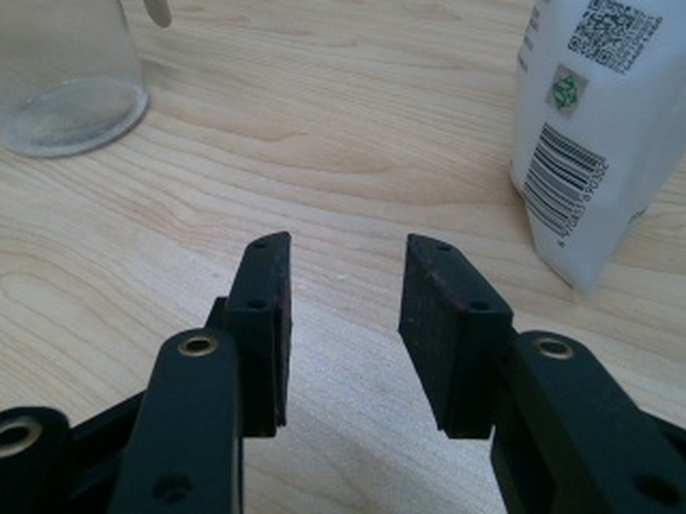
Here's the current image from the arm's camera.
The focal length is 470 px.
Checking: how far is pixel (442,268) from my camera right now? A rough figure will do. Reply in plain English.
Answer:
The distance from the camera to pixel (442,268) comes out to 9 centimetres.
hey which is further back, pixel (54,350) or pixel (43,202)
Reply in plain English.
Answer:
When pixel (54,350) and pixel (43,202) are compared by camera distance, the farther is pixel (43,202).
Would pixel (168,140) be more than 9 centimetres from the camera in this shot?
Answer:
Yes.
